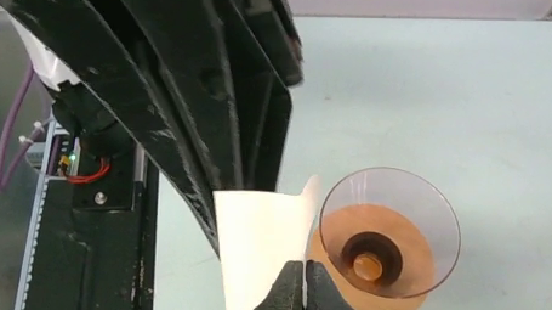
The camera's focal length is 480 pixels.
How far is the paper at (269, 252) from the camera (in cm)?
18.1
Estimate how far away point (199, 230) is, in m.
0.59
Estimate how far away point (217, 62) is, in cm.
14.3
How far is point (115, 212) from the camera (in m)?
0.59
